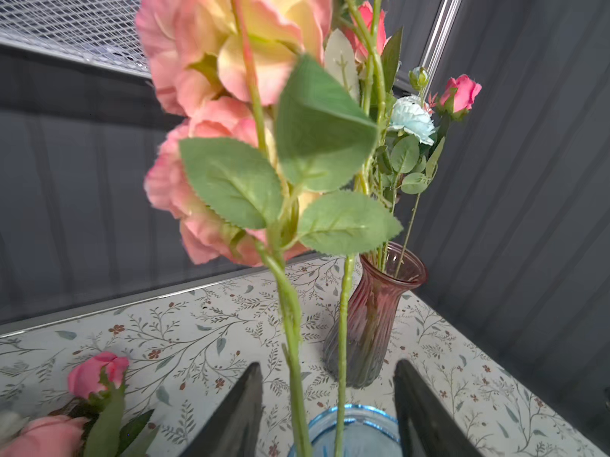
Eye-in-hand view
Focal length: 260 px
<question>With the pink bloom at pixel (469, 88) as the goal, is the required motion of the pink rose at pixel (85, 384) to the left or to the right in the image?</question>
<answer>right</answer>
<question>Toward the pink bloom in the image: is the vase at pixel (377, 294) moved up or down?</question>
<answer>up</answer>
<question>For avoiding the vase, which lateral direction is correct for the gripper?</question>
<answer>left</answer>
<question>which way does the pink rose move in the image to get to the vase, up or down?</question>
<answer>up</answer>
<question>Is a 10 cm forward movement of the gripper going to undershoot the vase with the fingertips?</question>
<answer>Yep.</answer>
